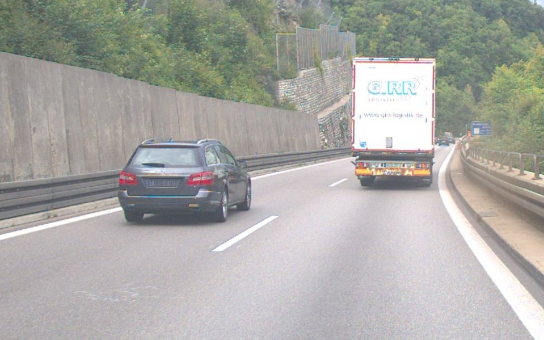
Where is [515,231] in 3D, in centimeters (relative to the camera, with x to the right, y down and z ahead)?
(380, 93, 1404)

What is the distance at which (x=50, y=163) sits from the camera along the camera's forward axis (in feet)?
67.8

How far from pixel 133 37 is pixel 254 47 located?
25.7 meters

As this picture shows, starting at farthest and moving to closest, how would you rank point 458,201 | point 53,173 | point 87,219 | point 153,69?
1. point 153,69
2. point 458,201
3. point 53,173
4. point 87,219

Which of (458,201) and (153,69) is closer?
(458,201)

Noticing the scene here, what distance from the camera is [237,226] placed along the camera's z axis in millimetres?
16745

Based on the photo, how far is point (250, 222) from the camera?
1736 cm

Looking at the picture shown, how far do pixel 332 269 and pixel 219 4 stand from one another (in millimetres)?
55532

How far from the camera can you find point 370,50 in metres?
27.1

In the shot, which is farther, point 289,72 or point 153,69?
point 289,72

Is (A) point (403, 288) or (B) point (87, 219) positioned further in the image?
(B) point (87, 219)

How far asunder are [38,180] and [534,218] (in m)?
10.5

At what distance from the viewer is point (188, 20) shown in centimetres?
5178

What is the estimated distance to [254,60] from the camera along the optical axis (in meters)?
62.1

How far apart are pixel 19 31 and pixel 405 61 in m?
10.8

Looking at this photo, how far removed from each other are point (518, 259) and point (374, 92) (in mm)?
15637

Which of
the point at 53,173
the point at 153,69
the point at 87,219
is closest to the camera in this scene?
the point at 87,219

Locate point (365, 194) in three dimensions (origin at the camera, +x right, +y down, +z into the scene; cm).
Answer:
(265, 68, 2603)

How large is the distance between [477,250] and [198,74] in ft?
99.3

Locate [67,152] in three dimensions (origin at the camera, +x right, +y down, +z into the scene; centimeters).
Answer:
(-463, -38, 2168)

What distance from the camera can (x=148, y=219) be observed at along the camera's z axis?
608 inches

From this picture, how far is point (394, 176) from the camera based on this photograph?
89.8 feet

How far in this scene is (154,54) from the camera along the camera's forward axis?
4310 cm
